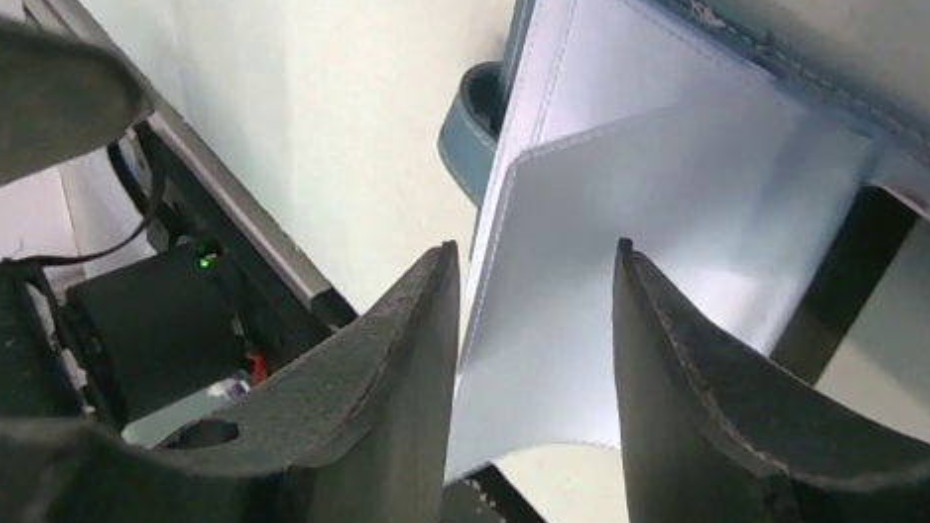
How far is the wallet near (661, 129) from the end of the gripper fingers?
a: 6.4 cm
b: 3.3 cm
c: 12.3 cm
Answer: b
